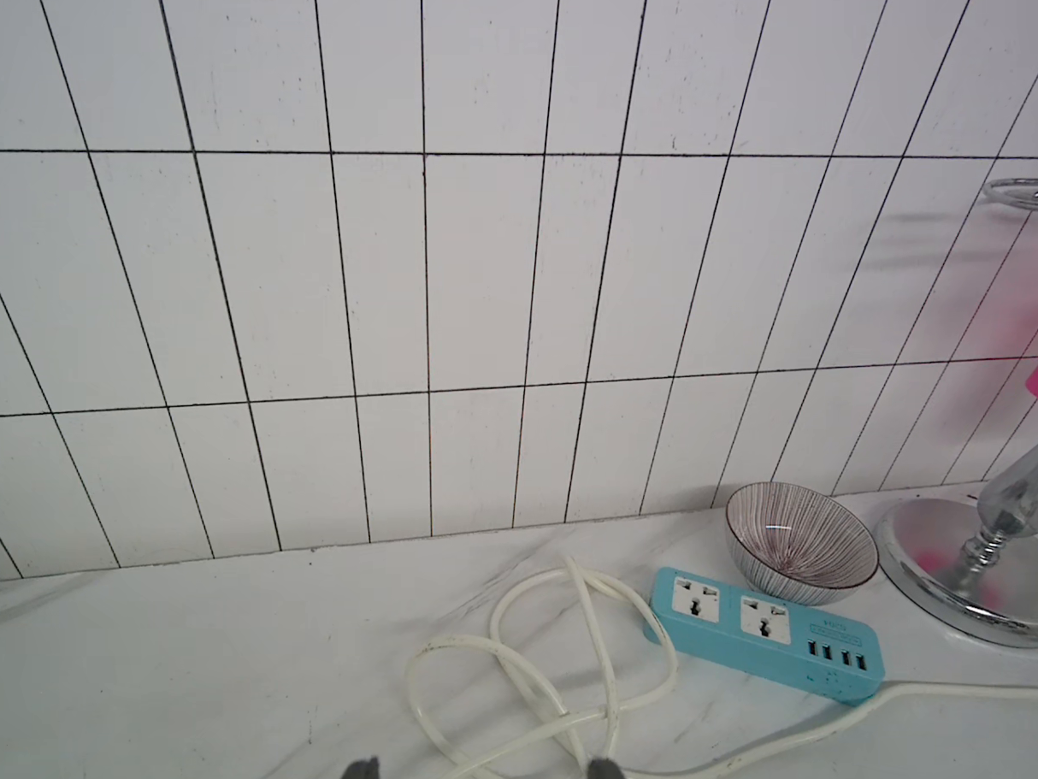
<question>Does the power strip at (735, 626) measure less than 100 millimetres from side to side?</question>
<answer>yes</answer>
